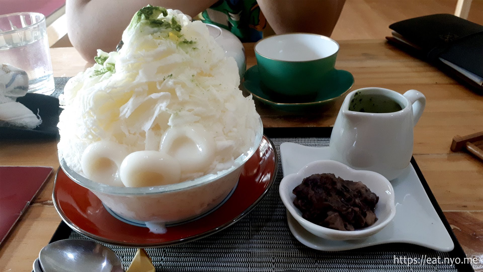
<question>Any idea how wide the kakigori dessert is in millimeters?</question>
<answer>Roughly 138 millimetres.</answer>
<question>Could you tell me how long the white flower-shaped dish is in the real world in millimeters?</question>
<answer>It comes to about 93 millimetres.</answer>
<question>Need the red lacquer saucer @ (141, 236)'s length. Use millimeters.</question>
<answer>It measures roughly 162 millimetres.</answer>
